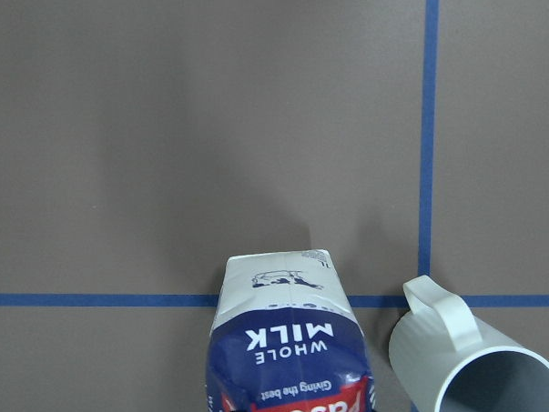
At what distance from the camera does point x=19, y=181 appear? Answer: 32.0 cm
is point x=59, y=247 closer than 49 cm to the camera Answer: yep
If I'm looking through this camera, how far away is point x=483, y=15? Answer: 32.3 cm
Please compute the straight-line distance between point x=327, y=145 and point x=483, y=15. Answer: 15.5 cm
